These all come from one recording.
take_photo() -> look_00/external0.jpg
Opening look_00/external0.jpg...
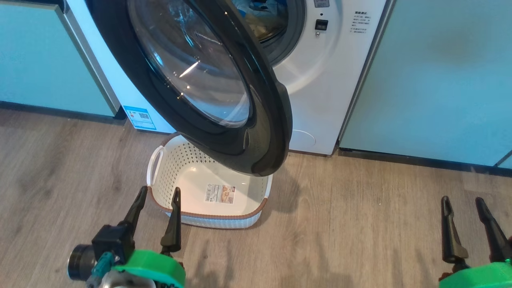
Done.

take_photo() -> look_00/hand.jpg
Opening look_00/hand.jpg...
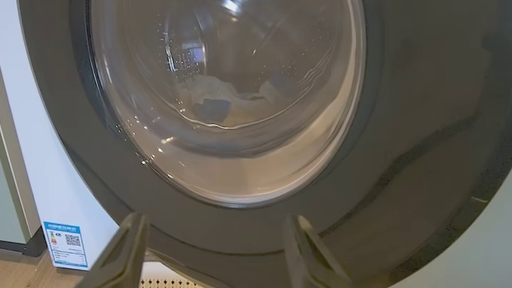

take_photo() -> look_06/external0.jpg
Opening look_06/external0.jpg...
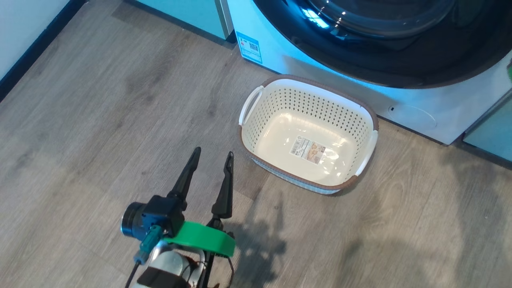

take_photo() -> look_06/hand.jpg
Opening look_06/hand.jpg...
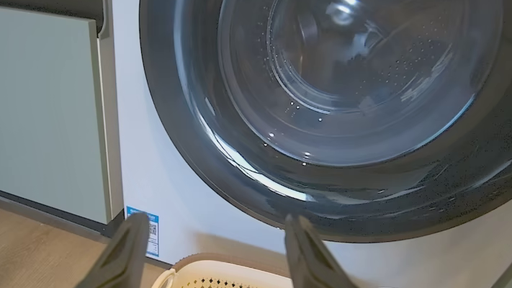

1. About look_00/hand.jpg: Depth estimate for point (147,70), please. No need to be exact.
458 millimetres
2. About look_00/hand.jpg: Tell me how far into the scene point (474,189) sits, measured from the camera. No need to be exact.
215 millimetres
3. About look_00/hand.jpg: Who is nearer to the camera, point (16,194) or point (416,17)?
point (416,17)
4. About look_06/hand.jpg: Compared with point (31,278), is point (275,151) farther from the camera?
nope
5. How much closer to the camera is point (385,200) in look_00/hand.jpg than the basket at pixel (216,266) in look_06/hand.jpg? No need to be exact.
303 millimetres
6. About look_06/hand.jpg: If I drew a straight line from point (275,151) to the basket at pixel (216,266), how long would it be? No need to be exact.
212 millimetres
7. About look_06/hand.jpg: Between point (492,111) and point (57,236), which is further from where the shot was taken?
point (57,236)
